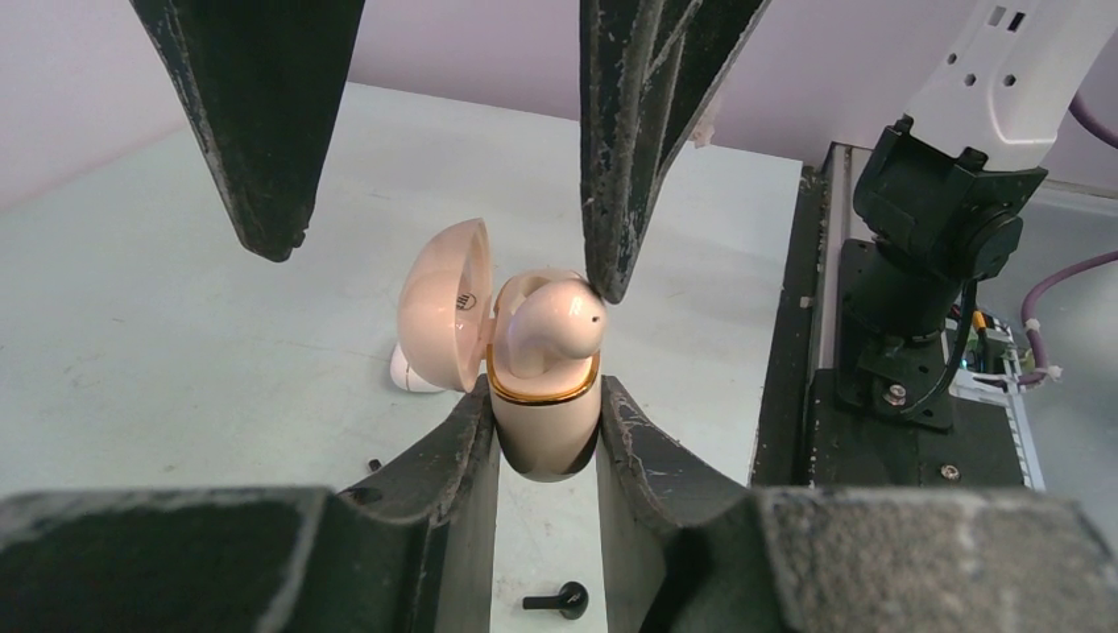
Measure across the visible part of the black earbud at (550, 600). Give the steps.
Actual size ≈ 3.2 cm
Edge pixels: (522, 600), (588, 600)
Apparent size = 588 - 522 = 66 px
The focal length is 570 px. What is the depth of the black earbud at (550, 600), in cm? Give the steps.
Distance = focal length × actual size / apparent size = 570 × 3.2 / 66 = 27.6 cm
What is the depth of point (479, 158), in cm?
62.5
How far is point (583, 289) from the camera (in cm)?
9.7
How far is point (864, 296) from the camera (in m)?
0.406
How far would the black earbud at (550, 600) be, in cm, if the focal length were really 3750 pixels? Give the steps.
Distance = focal length × actual size / apparent size = 3750 × 3.2 / 66 = 181.8 cm
